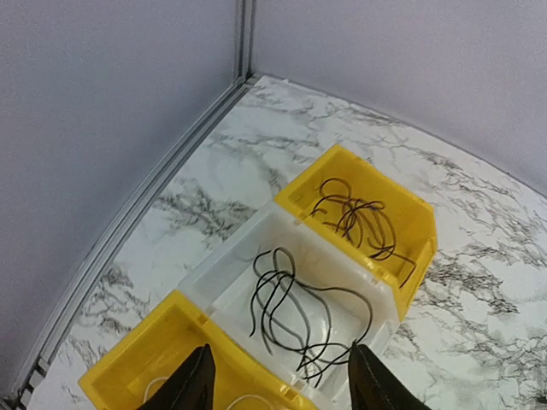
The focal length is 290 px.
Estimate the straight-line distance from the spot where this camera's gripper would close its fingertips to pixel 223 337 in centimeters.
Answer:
12.6

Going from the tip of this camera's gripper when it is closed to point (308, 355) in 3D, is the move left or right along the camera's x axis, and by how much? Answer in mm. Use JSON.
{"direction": "right", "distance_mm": 30}

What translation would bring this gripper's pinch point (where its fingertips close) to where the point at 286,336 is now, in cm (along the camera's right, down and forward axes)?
(0.7, 7.6, 18.5)

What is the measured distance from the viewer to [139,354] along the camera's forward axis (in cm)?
21.1

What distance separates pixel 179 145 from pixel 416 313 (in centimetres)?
42.4

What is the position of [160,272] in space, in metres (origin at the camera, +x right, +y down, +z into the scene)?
(-0.134, 0.070, 0.303)

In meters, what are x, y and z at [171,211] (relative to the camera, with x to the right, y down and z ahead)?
(-0.136, 0.001, 0.350)

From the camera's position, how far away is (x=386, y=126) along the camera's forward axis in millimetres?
502

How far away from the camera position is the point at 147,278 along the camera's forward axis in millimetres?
297

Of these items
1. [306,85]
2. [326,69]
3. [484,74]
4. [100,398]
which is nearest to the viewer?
[100,398]

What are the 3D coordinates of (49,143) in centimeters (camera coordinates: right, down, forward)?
(-23.9, -7.0, 23.0)

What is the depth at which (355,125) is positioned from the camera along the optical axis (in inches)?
19.32

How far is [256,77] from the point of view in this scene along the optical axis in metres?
0.584

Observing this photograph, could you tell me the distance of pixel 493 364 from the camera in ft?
0.875

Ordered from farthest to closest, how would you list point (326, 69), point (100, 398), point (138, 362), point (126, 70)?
point (326, 69)
point (126, 70)
point (138, 362)
point (100, 398)

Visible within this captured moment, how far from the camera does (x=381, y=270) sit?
24.6 cm

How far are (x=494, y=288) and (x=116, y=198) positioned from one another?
1.862 feet

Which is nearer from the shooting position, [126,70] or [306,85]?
[126,70]

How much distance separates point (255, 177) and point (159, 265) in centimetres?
17.4

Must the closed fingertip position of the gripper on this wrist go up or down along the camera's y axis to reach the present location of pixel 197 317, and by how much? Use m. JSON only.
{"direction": "down", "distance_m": 0.030}

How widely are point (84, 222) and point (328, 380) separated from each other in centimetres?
34.9

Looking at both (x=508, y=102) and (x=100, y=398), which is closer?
(x=100, y=398)

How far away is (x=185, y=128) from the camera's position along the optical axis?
47.6cm

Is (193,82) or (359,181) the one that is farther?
(193,82)

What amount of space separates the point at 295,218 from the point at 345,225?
0.112 m

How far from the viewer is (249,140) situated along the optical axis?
0.436 meters

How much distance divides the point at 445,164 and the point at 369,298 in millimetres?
350
